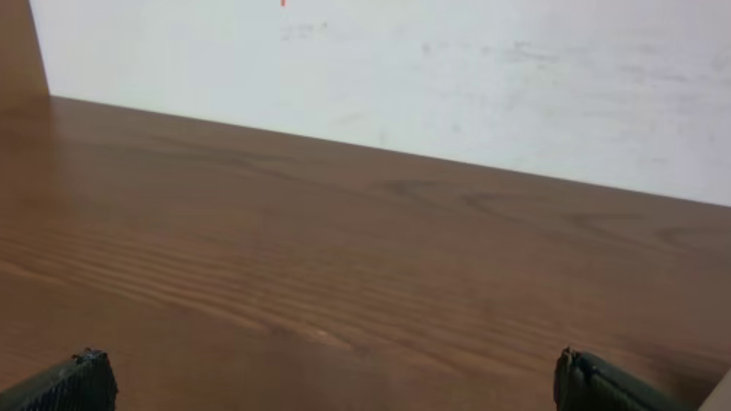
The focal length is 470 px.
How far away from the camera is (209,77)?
1.968 ft

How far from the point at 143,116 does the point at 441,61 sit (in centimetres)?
39.8

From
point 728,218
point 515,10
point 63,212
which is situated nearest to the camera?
point 63,212

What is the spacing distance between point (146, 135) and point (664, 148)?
2.039 feet

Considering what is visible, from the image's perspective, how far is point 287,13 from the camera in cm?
55.1

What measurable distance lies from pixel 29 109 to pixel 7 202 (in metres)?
0.251

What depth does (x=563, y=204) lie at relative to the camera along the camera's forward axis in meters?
0.547

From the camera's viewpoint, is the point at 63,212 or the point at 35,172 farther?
the point at 35,172

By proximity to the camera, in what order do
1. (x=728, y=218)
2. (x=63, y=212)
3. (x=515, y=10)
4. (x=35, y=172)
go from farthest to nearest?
(x=728, y=218) > (x=515, y=10) > (x=35, y=172) > (x=63, y=212)

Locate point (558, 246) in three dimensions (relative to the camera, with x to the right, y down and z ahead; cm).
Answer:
(18.6, 4.0, 47.1)

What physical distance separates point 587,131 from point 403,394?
0.416 meters

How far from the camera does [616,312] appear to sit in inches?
15.57

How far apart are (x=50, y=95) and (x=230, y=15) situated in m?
0.314

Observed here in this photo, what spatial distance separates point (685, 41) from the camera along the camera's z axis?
1.688 feet

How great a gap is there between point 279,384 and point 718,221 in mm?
529

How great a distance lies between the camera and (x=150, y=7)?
568 mm

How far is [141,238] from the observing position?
1.293 ft

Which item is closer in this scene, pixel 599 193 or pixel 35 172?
pixel 35 172

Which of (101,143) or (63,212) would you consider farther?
(101,143)

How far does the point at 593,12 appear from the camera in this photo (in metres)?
0.512

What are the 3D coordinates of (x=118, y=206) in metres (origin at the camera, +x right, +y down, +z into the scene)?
(-0.235, 0.001, 0.431)

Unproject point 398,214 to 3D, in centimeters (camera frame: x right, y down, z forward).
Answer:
(3.3, 0.9, 48.4)

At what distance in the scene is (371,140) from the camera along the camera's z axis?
0.610 m
